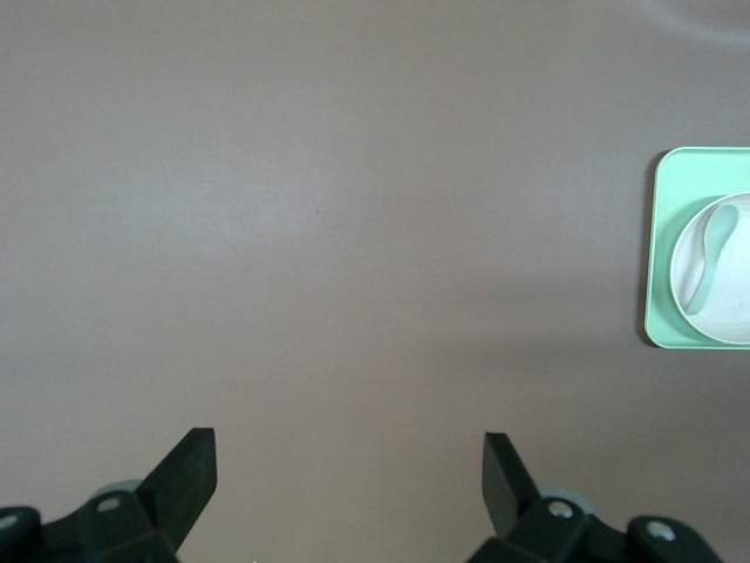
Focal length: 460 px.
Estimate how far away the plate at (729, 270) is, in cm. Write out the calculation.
True size ~ 17.8 cm
Opposite edges: (710, 203), (710, 338)
Apparent size = 338 - 203 = 135 px
Depth = focal length * true size / apparent size = 460 * 17.8 / 135 = 60.7 cm
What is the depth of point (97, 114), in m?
0.594
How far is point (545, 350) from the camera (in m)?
0.621
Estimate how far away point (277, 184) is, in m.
0.602
